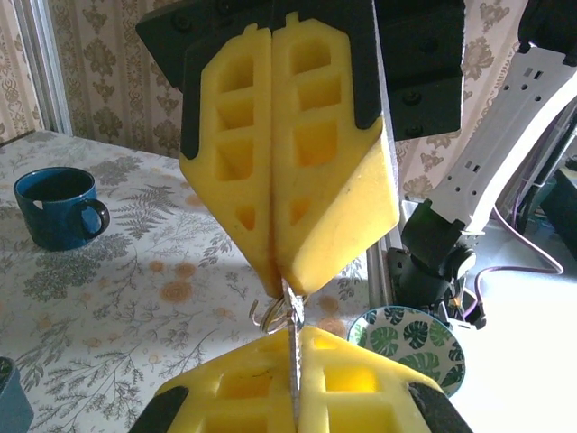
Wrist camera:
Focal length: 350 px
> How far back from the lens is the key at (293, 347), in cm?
7.4
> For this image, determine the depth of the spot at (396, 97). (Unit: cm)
12.5
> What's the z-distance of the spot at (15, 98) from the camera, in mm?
690
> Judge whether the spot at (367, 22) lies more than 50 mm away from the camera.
Yes
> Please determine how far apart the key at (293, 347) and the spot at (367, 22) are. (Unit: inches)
3.0
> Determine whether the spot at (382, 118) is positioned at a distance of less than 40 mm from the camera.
No
